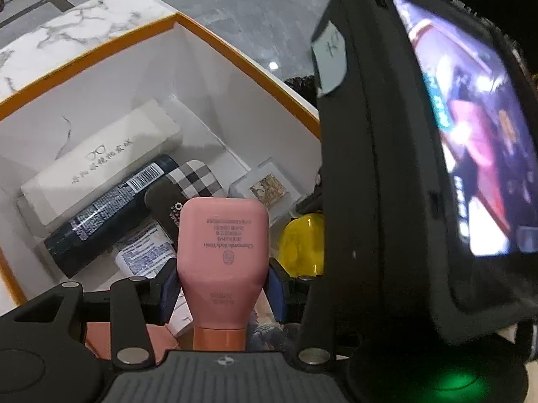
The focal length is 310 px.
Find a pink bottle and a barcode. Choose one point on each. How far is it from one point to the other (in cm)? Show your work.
Pink bottle: pixel (224, 234), depth ~ 12.5 cm
Barcode: pixel (153, 171), depth ~ 24.1 cm
Difference across the image ~ 6.6 cm
Depth difference = 24.1 - 12.5 = 11.6 cm
Total distance = sqrt(difference across the image**2 + depth difference**2) = sqrt(6.6**2 + 11.6**2) = 13.3 cm
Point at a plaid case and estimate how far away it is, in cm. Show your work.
Pixel: (194, 176)
Edge pixels: (184, 193), (212, 173)
Size in pixels = sqrt((212 - 184)**2 + (193 - 173)**2) = 34 px
Real size ~ 2.7 cm
Distance from the camera = focal length * real size / size in pixels = 310 * 2.7 / 34 = 24.6 cm
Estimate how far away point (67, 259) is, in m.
0.209
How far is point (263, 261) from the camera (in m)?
0.123
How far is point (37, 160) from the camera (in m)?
0.234
